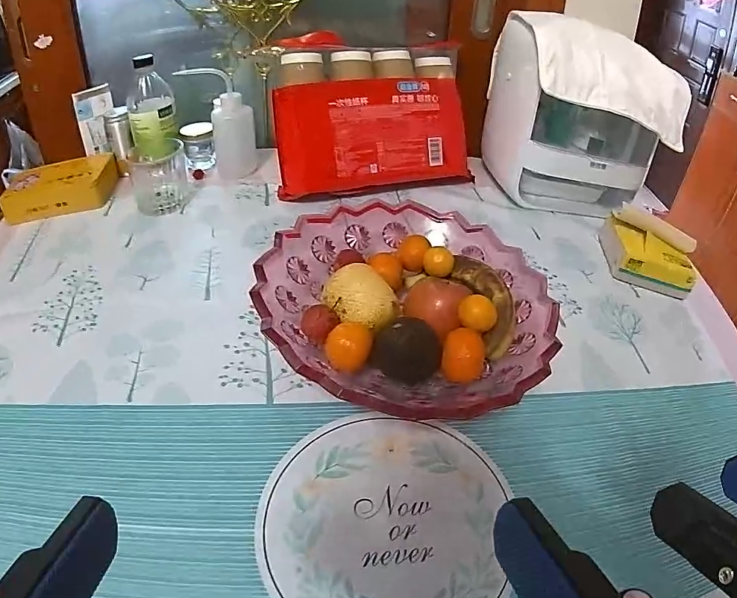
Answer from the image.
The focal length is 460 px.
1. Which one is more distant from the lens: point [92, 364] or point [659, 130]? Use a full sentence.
In terms of distance to the camera, between point [92, 364] and point [659, 130] the larger belongs to point [659, 130].
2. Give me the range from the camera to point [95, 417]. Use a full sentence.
Along the camera's viewing axis, point [95, 417] is 13.3in out.
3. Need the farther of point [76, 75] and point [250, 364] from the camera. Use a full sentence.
Of point [76, 75] and point [250, 364], the one with the larger depth is point [76, 75].
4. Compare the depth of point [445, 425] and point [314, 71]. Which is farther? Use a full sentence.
Depth comparison of point [445, 425] and point [314, 71]: the farther is point [314, 71].
